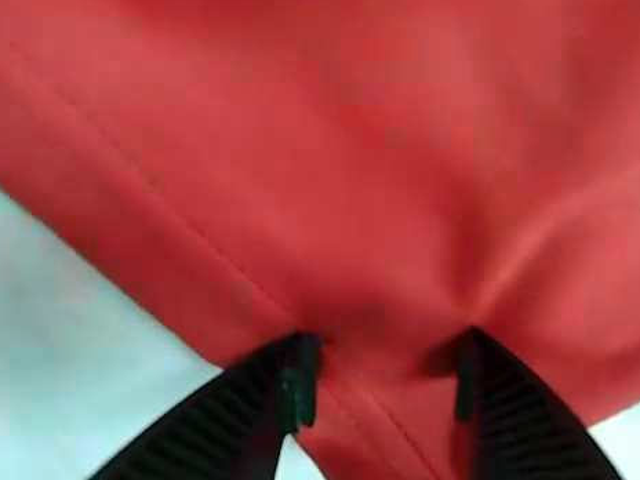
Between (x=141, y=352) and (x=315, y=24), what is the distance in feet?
0.240

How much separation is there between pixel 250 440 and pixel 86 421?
0.168ft

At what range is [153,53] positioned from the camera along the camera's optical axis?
0.388 feet

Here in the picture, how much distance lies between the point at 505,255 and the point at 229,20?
0.240ft

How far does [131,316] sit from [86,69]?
48mm

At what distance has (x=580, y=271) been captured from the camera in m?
0.135

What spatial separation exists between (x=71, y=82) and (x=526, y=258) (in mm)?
97

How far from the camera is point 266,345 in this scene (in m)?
0.128

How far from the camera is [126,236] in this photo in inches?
4.88

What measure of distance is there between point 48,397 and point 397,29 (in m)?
0.101

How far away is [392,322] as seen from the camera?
0.442 feet

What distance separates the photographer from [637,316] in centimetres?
13.8

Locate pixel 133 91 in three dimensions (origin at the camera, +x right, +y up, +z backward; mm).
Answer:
(-35, 28, -119)

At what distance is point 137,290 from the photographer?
127 millimetres

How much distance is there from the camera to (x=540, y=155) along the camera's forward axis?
12.8 centimetres

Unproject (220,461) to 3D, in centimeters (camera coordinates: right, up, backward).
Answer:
(-1.5, -3.3, -9.3)

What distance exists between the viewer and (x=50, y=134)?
11.9 cm

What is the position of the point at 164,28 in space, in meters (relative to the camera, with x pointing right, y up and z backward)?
(-0.029, 0.039, -0.118)
